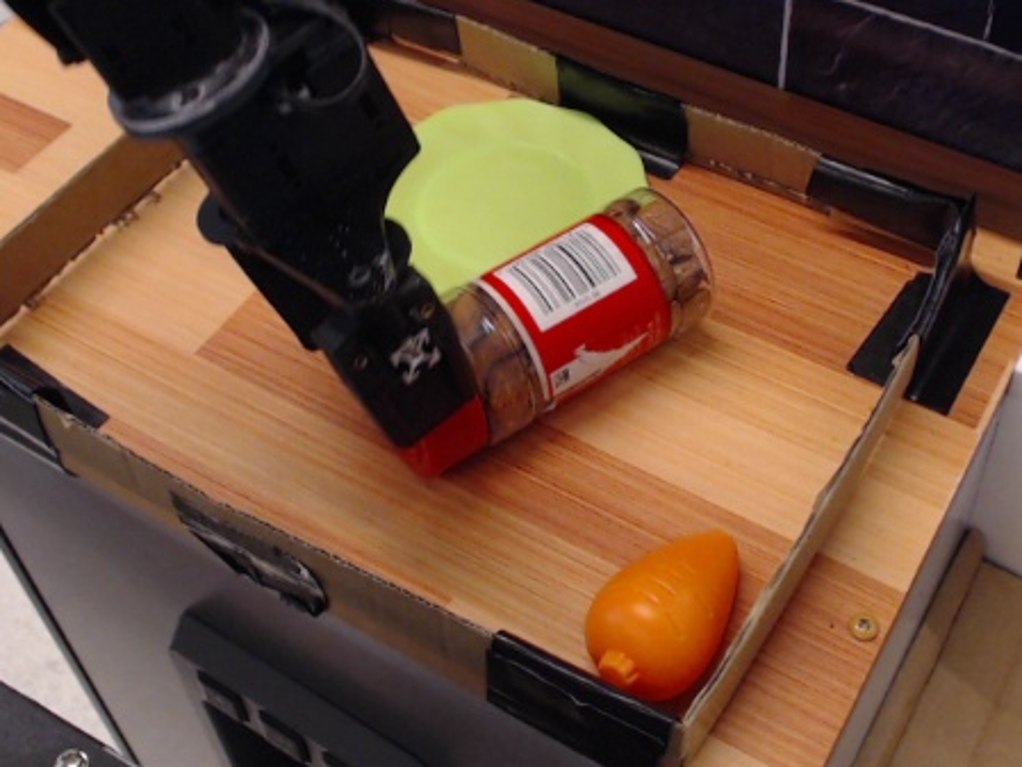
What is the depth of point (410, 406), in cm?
34.6
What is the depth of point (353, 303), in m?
0.305
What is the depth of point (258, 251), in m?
0.331
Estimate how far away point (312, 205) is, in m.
0.327
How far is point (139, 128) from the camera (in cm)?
29.9
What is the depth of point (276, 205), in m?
0.322
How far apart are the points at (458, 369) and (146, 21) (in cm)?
11.5
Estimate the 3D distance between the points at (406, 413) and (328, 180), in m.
0.062
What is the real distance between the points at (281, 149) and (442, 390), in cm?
7.6
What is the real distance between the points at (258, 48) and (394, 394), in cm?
8.7
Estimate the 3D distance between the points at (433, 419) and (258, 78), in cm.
10.1
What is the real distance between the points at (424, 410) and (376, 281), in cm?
5.4
